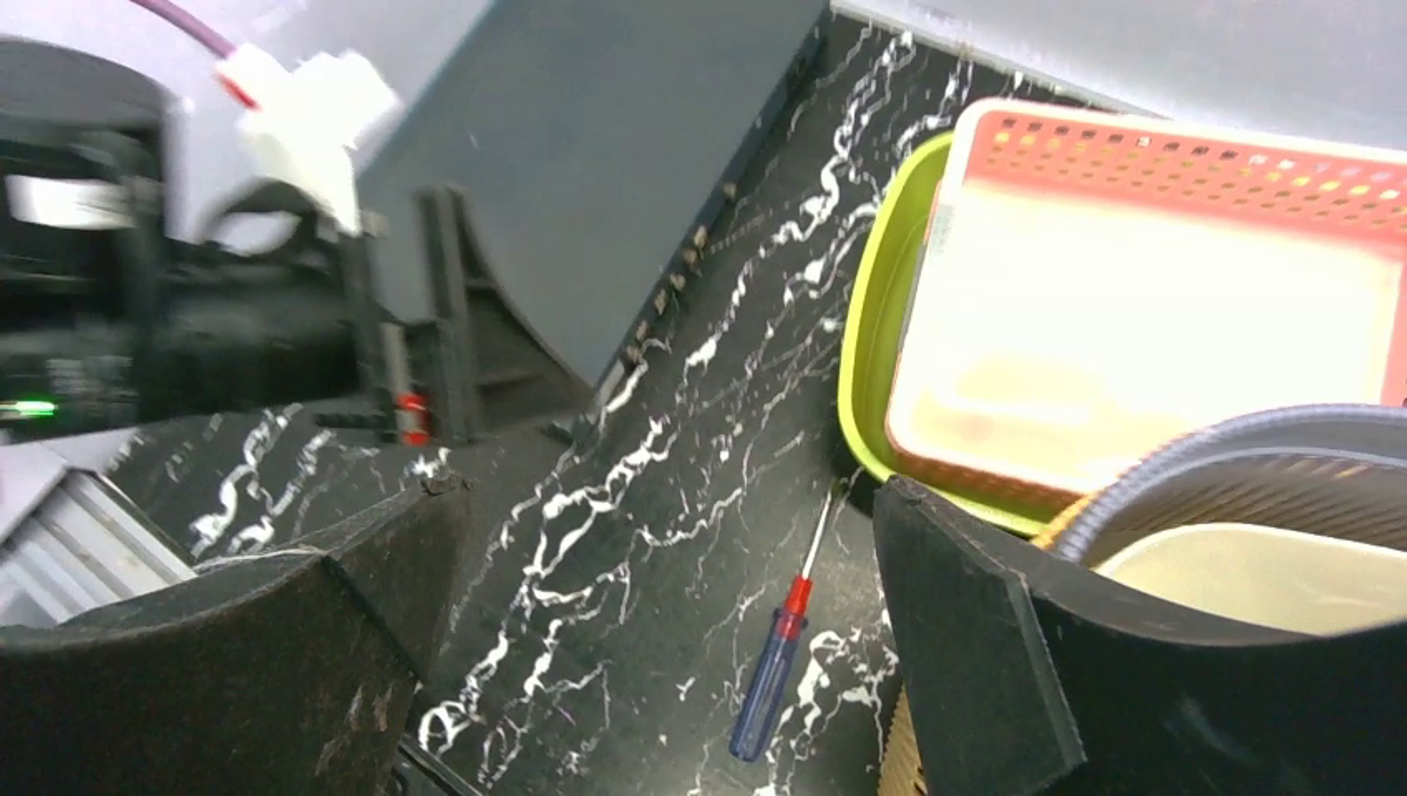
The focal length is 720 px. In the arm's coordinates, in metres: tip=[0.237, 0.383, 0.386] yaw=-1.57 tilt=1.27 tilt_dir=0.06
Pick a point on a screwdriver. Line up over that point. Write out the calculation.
Screwdriver: at (754, 725)
Where the gripper would land: (773, 633)
Error right in the picture ≈ -0.014 m
Error up in the picture ≈ -0.056 m
Picture right, in the arm's axes = (cos(yaw), sin(yaw)) = (cos(-1.57), sin(-1.57)) = (0.001, -1.000)
Picture up, in the arm's axes = (-sin(yaw), cos(yaw)) = (1.000, 0.001)
Move = error right · picture right + error up · picture up = -0.014 · (0.001, -1.000) + (-0.056) · (1.000, 0.001) = (-0.056, 0.014) m
New position = tip + move = (0.237, 0.383) + (-0.056, 0.014) = (0.181, 0.397) m
Distance to move = √((-0.056)² + 0.014²) = 0.058 m
Lined up before moving (within 0.02 m)? 0.058 ≥ 0.02, so no
